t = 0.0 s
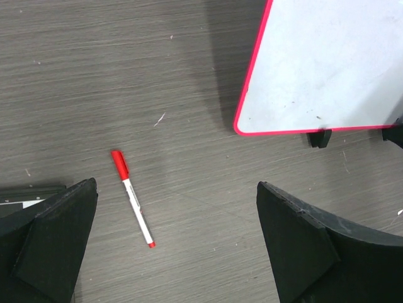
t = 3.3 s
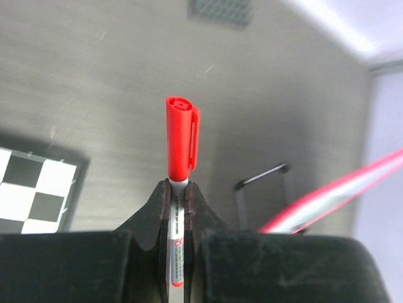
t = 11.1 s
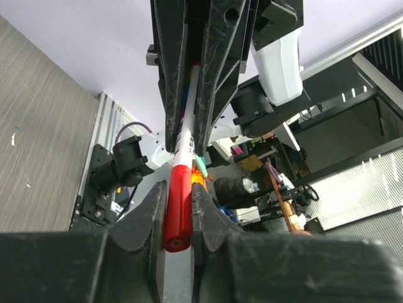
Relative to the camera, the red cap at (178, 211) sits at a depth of 12.0 centimeters.
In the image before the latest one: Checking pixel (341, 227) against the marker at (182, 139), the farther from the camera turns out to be pixel (341, 227).
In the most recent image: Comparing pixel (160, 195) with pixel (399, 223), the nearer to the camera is pixel (160, 195).
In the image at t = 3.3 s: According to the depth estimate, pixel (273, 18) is 56.1 centimeters from the camera.
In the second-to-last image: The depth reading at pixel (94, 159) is 35.9 centimeters.
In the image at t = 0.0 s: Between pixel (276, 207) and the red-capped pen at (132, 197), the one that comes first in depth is pixel (276, 207).
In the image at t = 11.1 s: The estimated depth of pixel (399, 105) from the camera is 410.6 centimeters.
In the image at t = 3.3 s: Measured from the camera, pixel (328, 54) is 69.2 centimeters away.
